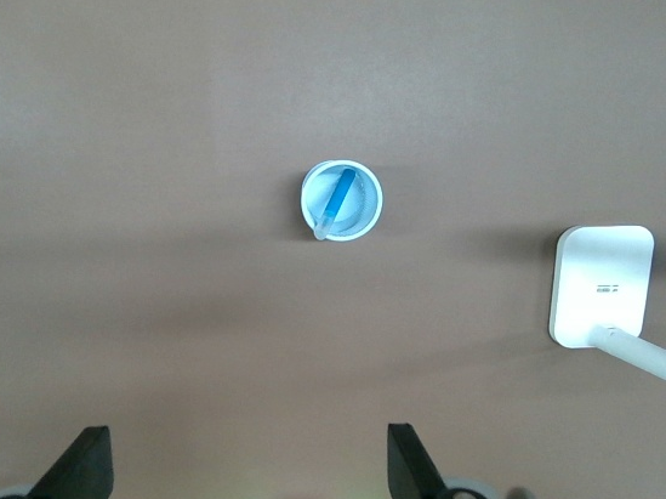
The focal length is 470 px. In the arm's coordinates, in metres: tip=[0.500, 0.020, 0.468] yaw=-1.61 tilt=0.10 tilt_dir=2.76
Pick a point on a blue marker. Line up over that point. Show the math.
Blue marker: pixel (322, 228)
Where the gripper would land: (280, 234)
Gap right in the image ≈ 0.048 m
Gap up in the image ≈ 0.020 m
Image right, in the arm's axes = (cos(yaw), sin(yaw)) = (cos(-1.61), sin(-1.61)) = (-0.039, -0.999)
Image up, in the arm's axes = (-sin(yaw), cos(yaw)) = (0.999, -0.039)
Move = gap right × image right + gap up × image up = 0.048 × (-0.039, -0.999) + 0.020 × (0.999, -0.039) = (0.018, -0.049) m
Goal = tip + move = (0.500, 0.020) + (0.018, -0.049) = (0.518, -0.029) m
Length of the move = √(0.018² + (-0.049)²) = 0.052 m
Lined up before the move (within 0.02 m)? 0.052 ≥ 0.02, so no
